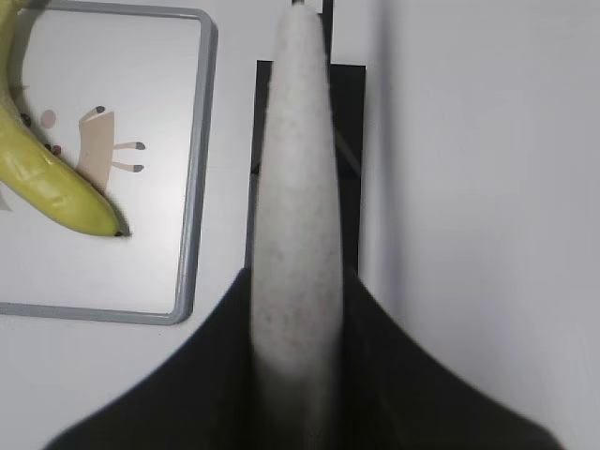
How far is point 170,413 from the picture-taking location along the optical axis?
6.3cm

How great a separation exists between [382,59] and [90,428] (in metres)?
0.316

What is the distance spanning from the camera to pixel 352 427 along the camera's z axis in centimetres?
8.4

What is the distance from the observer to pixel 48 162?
29.2 cm

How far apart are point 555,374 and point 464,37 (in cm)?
24.1

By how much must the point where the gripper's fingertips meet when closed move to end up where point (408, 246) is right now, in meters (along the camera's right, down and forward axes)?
(0.075, 0.001, 0.199)

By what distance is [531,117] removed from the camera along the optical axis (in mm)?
327

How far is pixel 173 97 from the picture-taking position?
324mm

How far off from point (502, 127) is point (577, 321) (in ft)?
0.465

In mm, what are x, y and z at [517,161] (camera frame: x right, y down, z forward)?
(151, -32, 324)

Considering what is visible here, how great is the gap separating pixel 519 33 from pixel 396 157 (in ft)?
0.416

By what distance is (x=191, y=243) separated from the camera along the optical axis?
316 millimetres

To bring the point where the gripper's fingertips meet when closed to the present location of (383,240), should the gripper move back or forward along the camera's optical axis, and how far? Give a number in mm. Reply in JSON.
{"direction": "forward", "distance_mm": 199}

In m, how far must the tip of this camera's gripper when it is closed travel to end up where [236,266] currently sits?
0.204

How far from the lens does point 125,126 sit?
323mm

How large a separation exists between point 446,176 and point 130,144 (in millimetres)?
222

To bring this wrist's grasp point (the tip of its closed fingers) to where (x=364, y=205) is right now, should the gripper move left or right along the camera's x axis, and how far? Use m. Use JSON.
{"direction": "right", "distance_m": 0.045}

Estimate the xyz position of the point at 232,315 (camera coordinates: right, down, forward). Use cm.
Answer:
(-1.4, 2.2, 9.2)

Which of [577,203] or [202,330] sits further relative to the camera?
[577,203]

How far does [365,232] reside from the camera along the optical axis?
32.1cm

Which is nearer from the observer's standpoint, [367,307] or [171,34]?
[367,307]

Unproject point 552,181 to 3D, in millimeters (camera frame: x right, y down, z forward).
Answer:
(175, -18, 323)

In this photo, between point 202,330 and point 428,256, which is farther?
point 428,256

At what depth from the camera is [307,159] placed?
0.090m

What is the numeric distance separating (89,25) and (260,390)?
326 mm
